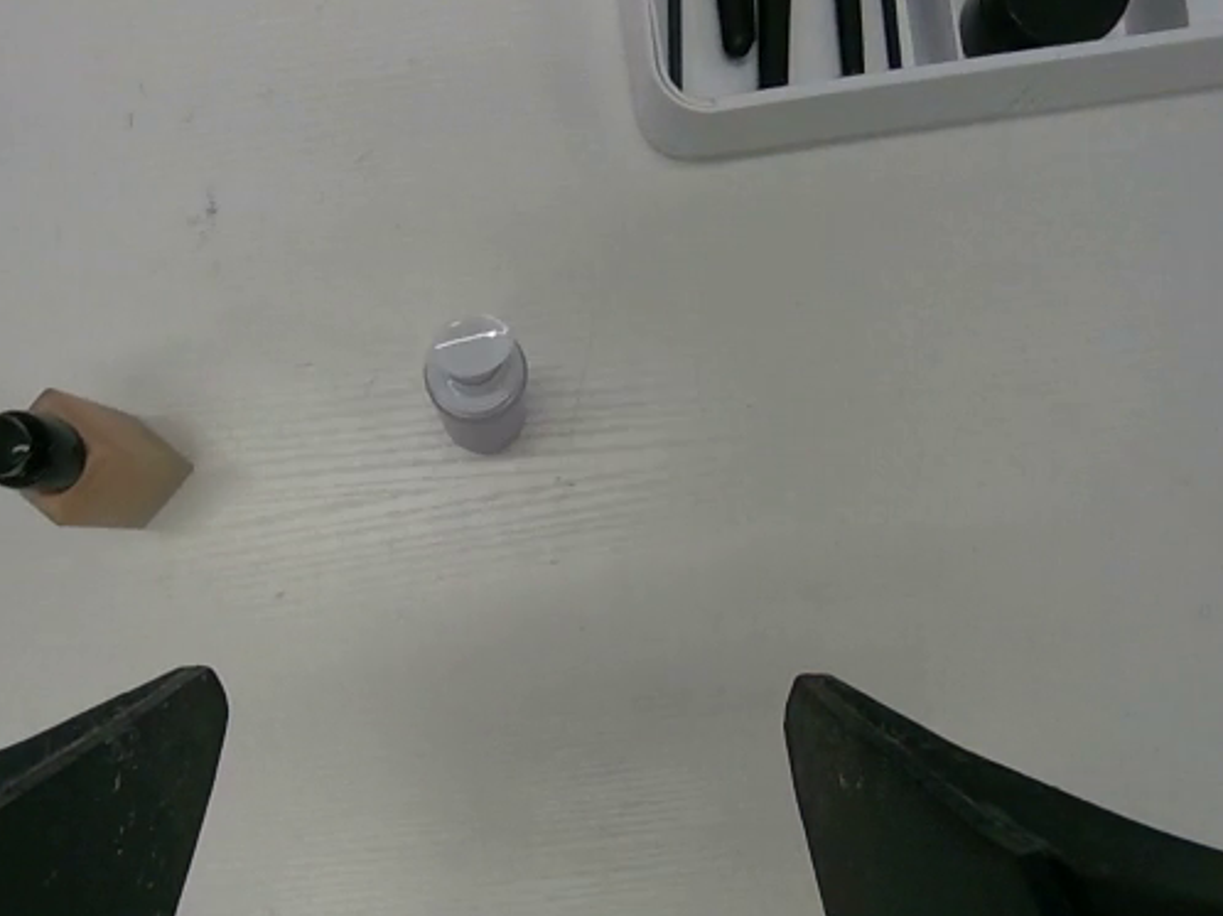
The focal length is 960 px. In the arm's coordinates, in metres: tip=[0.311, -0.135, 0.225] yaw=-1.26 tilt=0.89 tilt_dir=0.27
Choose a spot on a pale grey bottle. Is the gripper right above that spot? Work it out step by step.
Pale grey bottle: at (477, 367)
Spot straight below the gripper: (501, 630)
Error right in the picture ≈ -0.007 m
Error up in the picture ≈ 0.074 m
Picture right, in the arm's axes = (cos(yaw), sin(yaw)) = (cos(-1.26), sin(-1.26)) = (0.306, -0.952)
Picture up, in the arm's axes = (-sin(yaw), cos(yaw)) = (0.952, 0.306)
Move = error right × picture right + error up × picture up = -0.007 × (0.306, -0.952) + 0.074 × (0.952, 0.306) = (0.068, 0.029) m
New position = tip + move = (0.311, -0.135) + (0.068, 0.029) = (0.379, -0.106) m
Length of the move = √(0.068² + 0.029²) = 0.074 m
Lined up (within 0.02 m)? 0.074 ≥ 0.02, so no
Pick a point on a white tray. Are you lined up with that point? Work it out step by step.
White tray: at (1197, 30)
Spot straight below the gripper: (501, 630)
Error right in the picture ≈ 0.231 m
Error up in the picture ≈ 0.203 m
Picture right, in the arm's axes = (cos(yaw), sin(yaw)) = (cos(-1.26), sin(-1.26)) = (0.306, -0.952)
Picture up, in the arm's axes = (-sin(yaw), cos(yaw)) = (0.952, 0.306)
Move = error right × picture right + error up × picture up = 0.231 × (0.306, -0.952) + 0.203 × (0.952, 0.306) = (0.264, -0.158) m
New position = tip + move = (0.311, -0.135) + (0.264, -0.158) = (0.575, -0.293) m
Length of the move = √(0.264² + (-0.158)²) = 0.308 m
Lined up (within 0.02 m)? 0.308 ≥ 0.02, so no
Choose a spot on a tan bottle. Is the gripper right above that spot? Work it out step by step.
Tan bottle: at (77, 455)
Spot straight below the gripper: (501, 630)
Error right in the picture ≈ -0.124 m
Error up in the picture ≈ 0.055 m
Picture right, in the arm's axes = (cos(yaw), sin(yaw)) = (cos(-1.26), sin(-1.26)) = (0.306, -0.952)
Picture up, in the arm's axes = (-sin(yaw), cos(yaw)) = (0.952, 0.306)
Move = error right × picture right + error up × picture up = -0.124 × (0.306, -0.952) + 0.055 × (0.952, 0.306) = (0.014, 0.135) m
New position = tip + move = (0.311, -0.135) + (0.014, 0.135) = (0.325, 0.000) m
Length of the move = √(0.014² + 0.135²) = 0.136 m
Lined up (within 0.02 m)? 0.136 ≥ 0.02, so no
